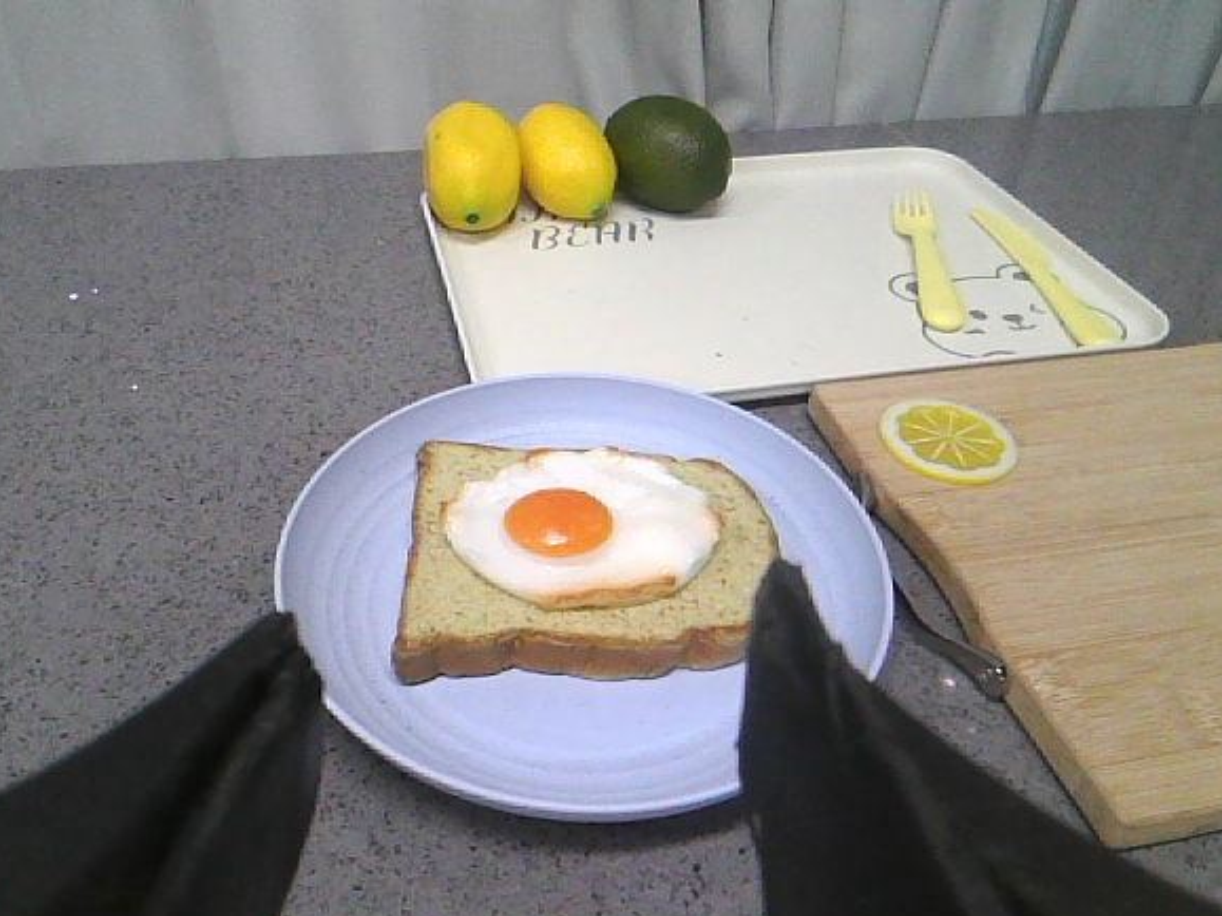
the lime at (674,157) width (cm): 6.9
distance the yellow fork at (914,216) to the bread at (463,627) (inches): 17.8
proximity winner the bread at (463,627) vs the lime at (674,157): bread
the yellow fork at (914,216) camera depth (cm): 66.2
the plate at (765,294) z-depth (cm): 59.5
